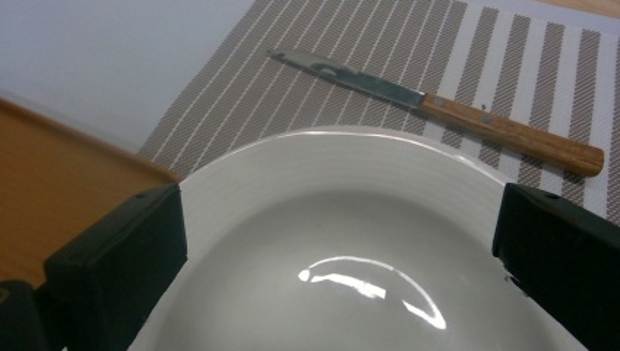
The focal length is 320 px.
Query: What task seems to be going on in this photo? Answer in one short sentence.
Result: It looks like a table is being set or cleared.
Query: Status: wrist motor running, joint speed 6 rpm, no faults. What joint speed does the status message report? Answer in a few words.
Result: 6 rpm
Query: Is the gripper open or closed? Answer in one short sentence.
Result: The gripper is open.
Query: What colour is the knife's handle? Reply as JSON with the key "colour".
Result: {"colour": "brown"}
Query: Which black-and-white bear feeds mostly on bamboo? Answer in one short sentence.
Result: The giant panda feeds mostly on bamboo.
Query: Which of these is closer to the viewer: the plate at [344, 242] or the knife at [439, 106]?
Result: The plate.
